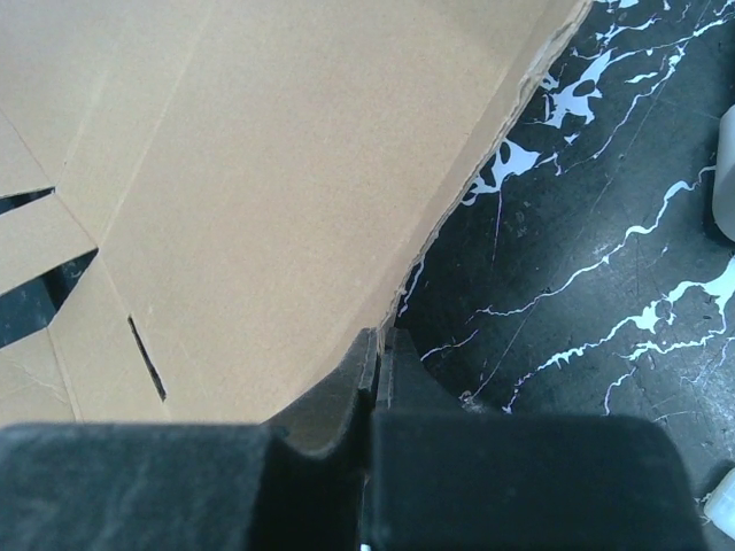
Seen from the camera, the spot at pixel (265, 201) lies at a depth of 0.221 meters.
The camera's distance to the spot at pixel (519, 234) comes out to 0.216 meters.
The actual distance between the spot at pixel (519, 234) and the spot at pixel (515, 336) is close to 0.045 meters.
In the real scene, the spot at pixel (44, 46) and the spot at pixel (378, 396) are separated by 0.365 meters, point to point.
From the lens, the spot at pixel (670, 432) is about 0.184 meters away.
The spot at pixel (184, 303) sits 0.257 meters from the camera.
Of the spot at pixel (44, 46) and the spot at pixel (378, 396), the one nearer the lens is the spot at pixel (378, 396).
As the crow flies, the spot at pixel (265, 201) to the spot at pixel (670, 432) is 0.191 meters.
